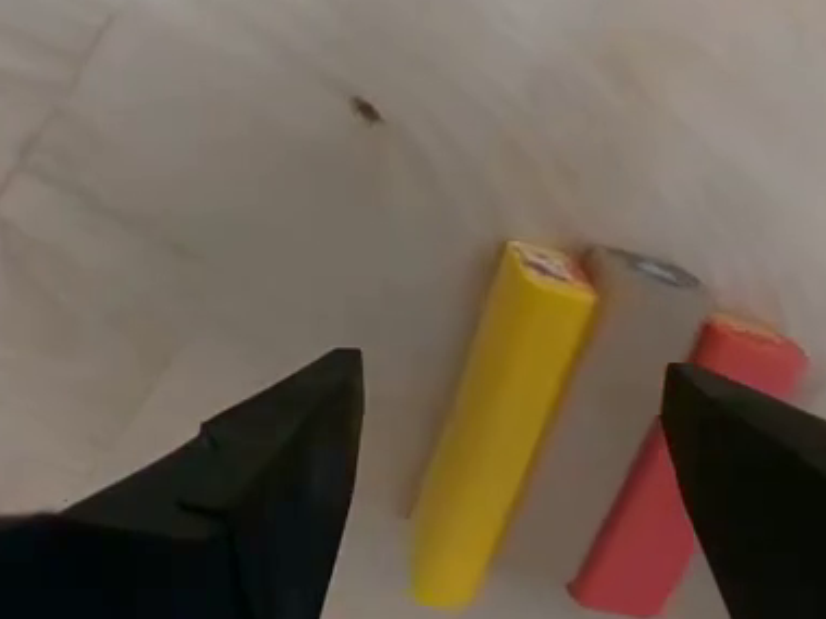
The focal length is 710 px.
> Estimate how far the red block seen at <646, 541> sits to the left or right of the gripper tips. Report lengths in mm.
From here, 31 mm right.
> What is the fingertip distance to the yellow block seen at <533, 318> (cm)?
Distance is 1.9 cm.
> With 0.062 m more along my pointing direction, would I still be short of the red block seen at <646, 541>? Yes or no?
No.
